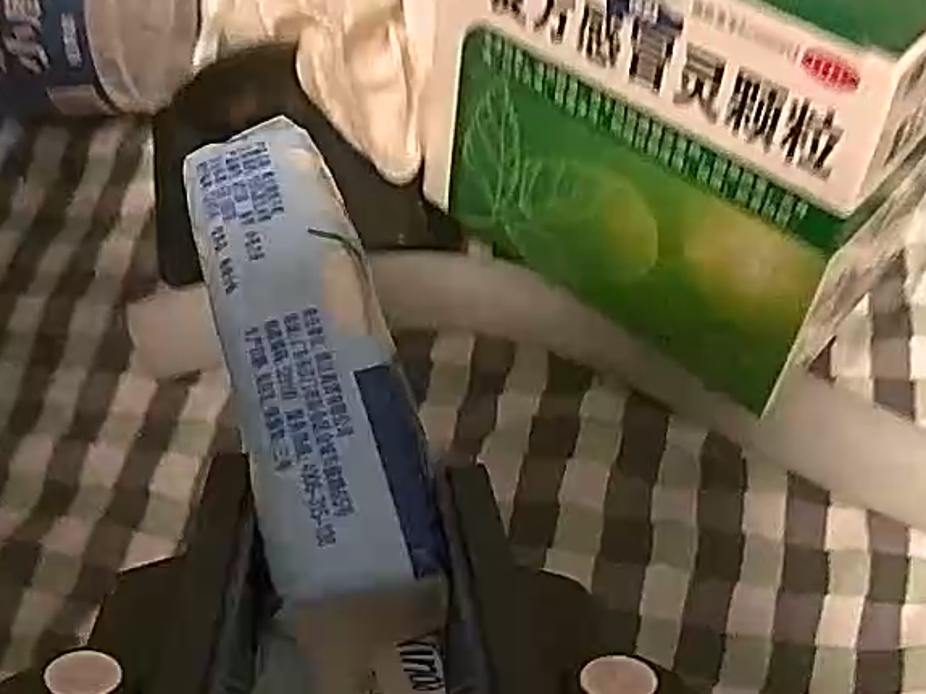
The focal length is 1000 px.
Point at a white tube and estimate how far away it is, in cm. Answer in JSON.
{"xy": [836, 441], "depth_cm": 18.1}
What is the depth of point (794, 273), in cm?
15.4
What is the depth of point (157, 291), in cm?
25.2
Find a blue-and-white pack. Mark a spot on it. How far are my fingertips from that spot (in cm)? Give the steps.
Where the fingertips would meet: pixel (355, 508), depth ≈ 12.9 cm
Blue-and-white pack: pixel (344, 491), depth ≈ 10.4 cm
Ahead = object depth − fingertip depth = 10.4 − 12.9 = -2.5 cm
Right of the fingertips ≈ -0.1 cm
Down from the fingertips ≈ -0.9 cm
Distance = √(ahead² + right² + down²) = √((-2.5)² + (-0.1)² + (-0.9)²) = 2.7 cm
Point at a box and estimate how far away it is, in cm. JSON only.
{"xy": [702, 62], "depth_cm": 15.0}
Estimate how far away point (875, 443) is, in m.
0.178
